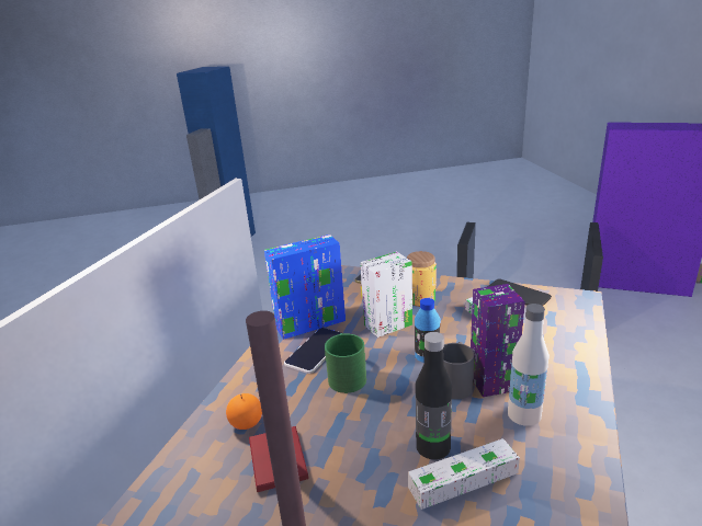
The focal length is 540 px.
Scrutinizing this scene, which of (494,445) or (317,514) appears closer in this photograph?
(317,514)

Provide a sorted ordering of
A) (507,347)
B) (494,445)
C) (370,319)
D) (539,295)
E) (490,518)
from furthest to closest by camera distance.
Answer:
(539,295) → (370,319) → (507,347) → (494,445) → (490,518)

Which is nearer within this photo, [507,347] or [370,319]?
[507,347]

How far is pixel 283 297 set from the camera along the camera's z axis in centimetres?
122.6

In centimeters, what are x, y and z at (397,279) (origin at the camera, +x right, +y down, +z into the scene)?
(10.5, 3.8, 121.5)

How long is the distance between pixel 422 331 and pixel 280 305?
1.090ft

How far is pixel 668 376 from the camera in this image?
2.144 meters

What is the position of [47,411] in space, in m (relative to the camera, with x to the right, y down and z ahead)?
(-0.576, 0.282, 1.023)

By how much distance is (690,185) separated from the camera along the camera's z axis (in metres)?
2.432

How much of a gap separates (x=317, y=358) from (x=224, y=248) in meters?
0.531

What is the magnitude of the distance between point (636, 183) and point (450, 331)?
1741 mm

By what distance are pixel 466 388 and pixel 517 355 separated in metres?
0.153

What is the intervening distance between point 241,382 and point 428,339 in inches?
18.87

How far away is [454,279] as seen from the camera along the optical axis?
1.476 m

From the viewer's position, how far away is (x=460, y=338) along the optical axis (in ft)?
4.040

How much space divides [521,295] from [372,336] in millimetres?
408

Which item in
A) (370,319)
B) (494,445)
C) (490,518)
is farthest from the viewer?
(370,319)

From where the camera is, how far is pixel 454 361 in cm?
109.0

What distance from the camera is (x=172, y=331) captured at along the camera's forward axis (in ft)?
4.459

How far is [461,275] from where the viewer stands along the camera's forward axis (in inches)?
99.65

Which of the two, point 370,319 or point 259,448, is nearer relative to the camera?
point 259,448

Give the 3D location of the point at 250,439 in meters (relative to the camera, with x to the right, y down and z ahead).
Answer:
(-0.180, 0.318, 0.967)

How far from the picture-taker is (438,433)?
0.892m
